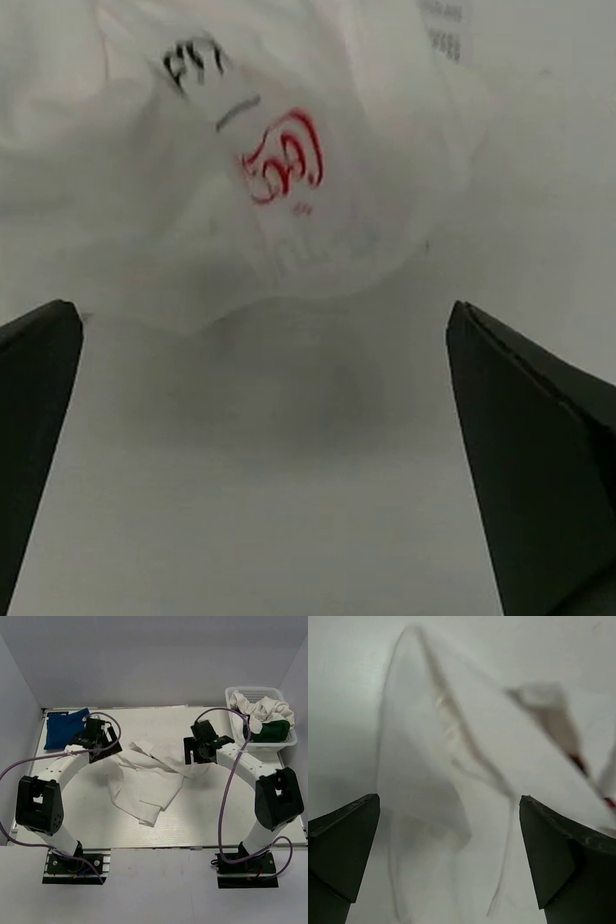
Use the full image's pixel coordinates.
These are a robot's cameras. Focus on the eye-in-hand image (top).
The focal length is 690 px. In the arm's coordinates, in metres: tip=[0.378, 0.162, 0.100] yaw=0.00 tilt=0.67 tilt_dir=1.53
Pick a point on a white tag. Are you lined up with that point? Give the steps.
White tag: pixel (441, 18)
Spot straight below the gripper: (264, 239)
Offset right in the image ≈ 0.056 m
Offset up in the image ≈ 0.072 m
Image right, in the arm's axes = (cos(yaw), sin(yaw)) = (cos(0.00), sin(0.00)) = (1.000, 0.000)
Image up, in the arm's axes = (-sin(yaw), cos(yaw)) = (0.000, 1.000)
Move = offset right × image right + offset up × image up = 0.056 × (1.000, 0.000) + 0.072 × (0.000, 1.000) = (0.056, 0.072) m
New position = tip + move = (0.378, 0.162) + (0.056, 0.072) = (0.434, 0.234) m
Length of the move = √(0.056² + 0.072²) = 0.091 m
Lined up (within 0.02 m)? 0.091 ≥ 0.02, so no
